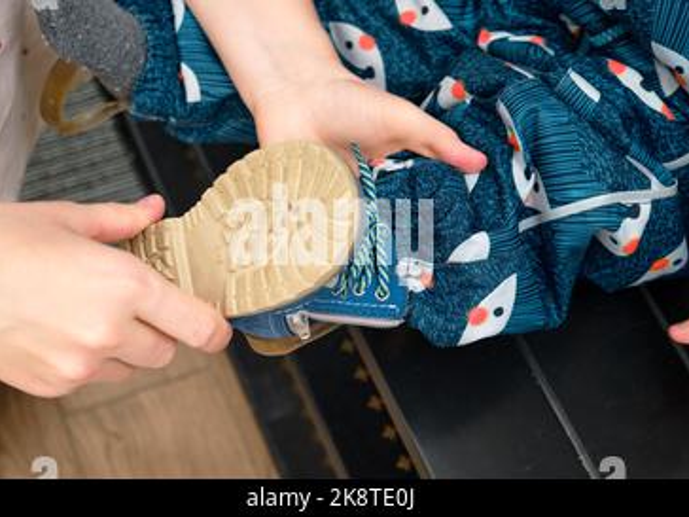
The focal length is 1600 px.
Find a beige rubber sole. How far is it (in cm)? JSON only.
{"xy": [260, 231], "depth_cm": 94.7}
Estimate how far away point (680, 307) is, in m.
1.120
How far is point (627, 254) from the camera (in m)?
1.069
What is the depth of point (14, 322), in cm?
89.1
